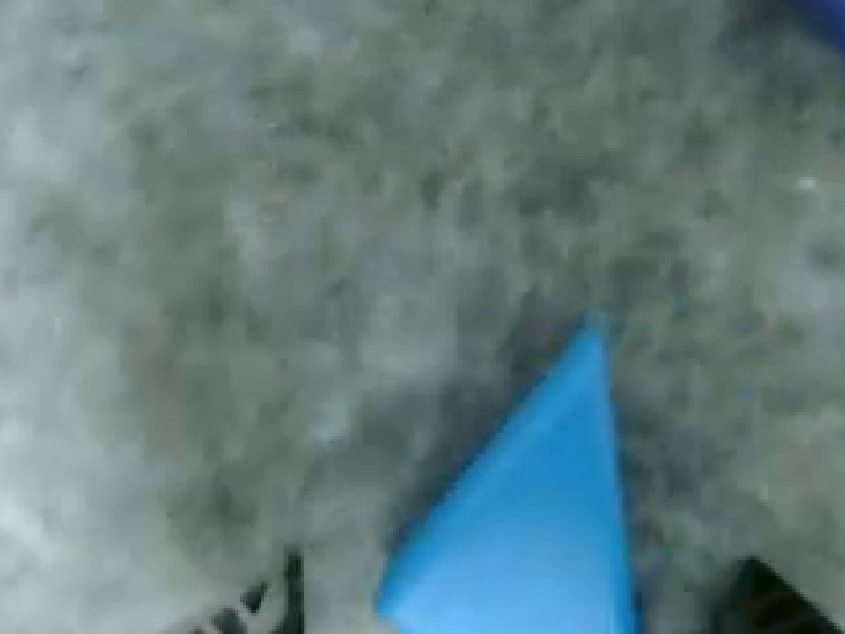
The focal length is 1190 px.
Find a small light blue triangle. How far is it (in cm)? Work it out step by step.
Location: (526, 574)
Endpoints: (380, 584), (629, 552)
Apparent size = sqrt((629 - 380)^2 + (584 - 552)^2) = 251 px
True size: about 2.5 cm
Depth = focal length * true size / apparent size = 1190 * 2.5 / 251 = 11.9 cm
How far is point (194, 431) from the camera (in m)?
0.121
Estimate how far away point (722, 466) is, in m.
0.120
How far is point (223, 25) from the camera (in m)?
0.109
